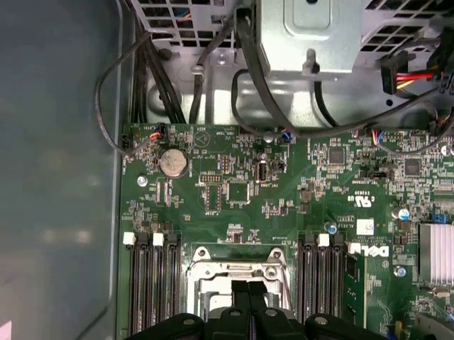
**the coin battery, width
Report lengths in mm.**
22 mm.

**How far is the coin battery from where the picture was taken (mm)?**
206 mm.

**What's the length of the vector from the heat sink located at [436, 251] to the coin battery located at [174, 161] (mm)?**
198 mm.

